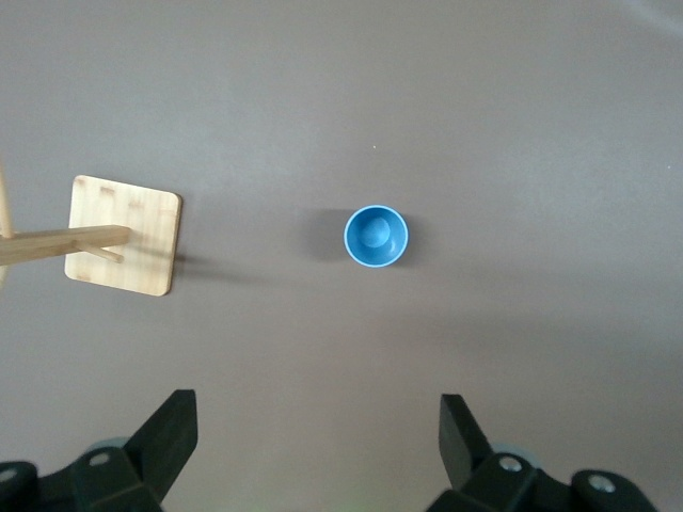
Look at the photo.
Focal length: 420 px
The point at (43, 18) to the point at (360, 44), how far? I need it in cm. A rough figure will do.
46 centimeters

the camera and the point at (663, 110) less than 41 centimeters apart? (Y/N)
N

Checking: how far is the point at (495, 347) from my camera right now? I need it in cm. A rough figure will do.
64 centimeters

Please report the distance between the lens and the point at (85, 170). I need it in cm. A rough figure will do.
62 centimeters

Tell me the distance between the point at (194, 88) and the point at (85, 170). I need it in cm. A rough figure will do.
21 centimeters

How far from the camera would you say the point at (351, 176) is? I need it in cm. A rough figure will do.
61 centimeters

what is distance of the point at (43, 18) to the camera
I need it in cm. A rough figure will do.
59 centimeters

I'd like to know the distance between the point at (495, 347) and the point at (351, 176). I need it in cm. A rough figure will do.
34 centimeters

